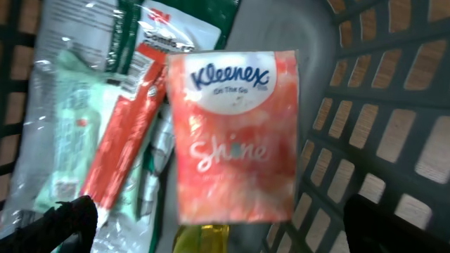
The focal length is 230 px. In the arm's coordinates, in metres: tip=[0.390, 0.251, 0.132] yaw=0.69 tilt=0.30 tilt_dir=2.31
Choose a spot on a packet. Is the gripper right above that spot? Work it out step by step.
Packet: pixel (233, 88)
Going straight down, the gripper lands at: (226, 147)
Gap right in the image ≈ 0.003 m
Gap up in the image ≈ 0.049 m
Image right, in the arm's axes = (cos(yaw), sin(yaw)) = (cos(0.69), sin(0.69)) = (0.771, 0.637)
Image up, in the arm's axes = (-sin(yaw), cos(yaw)) = (-0.637, 0.771)
Move = gap right × image right + gap up × image up = 0.003 × (0.771, 0.637) + 0.049 × (-0.637, 0.771) = (-0.029, 0.040) m
Goal = tip + move = (0.390, 0.251) + (-0.029, 0.040) = (0.361, 0.291) m
Distance to move = √((-0.029)² + 0.040²) = 0.049 m
Lined up (within 0.02 m)? 0.049 ≥ 0.02, so no
